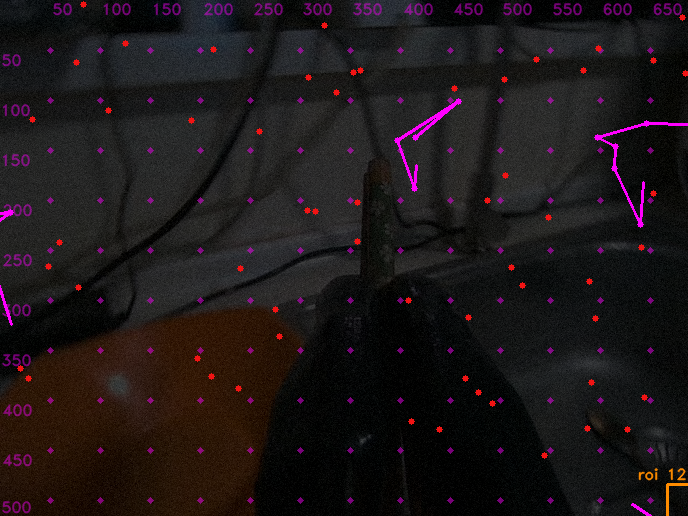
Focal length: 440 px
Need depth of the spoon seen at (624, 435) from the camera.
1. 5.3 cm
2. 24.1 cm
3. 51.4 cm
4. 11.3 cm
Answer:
3.
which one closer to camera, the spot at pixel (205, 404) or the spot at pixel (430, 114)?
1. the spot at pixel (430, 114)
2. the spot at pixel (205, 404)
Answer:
2.
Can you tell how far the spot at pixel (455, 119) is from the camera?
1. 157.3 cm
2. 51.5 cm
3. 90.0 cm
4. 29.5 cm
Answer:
2.
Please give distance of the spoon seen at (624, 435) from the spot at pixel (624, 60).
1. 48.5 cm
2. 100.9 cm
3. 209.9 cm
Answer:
1.
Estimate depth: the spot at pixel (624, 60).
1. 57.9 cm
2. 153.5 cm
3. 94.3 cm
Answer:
1.
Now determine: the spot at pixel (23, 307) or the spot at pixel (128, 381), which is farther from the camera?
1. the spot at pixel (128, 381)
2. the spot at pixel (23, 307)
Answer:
2.
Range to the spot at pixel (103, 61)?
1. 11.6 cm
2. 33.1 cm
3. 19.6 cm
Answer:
2.
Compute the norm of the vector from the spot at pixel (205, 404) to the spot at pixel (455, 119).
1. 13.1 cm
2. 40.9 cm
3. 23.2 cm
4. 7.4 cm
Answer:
2.
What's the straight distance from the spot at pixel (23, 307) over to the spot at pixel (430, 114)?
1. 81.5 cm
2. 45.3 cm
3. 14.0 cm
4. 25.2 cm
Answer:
2.
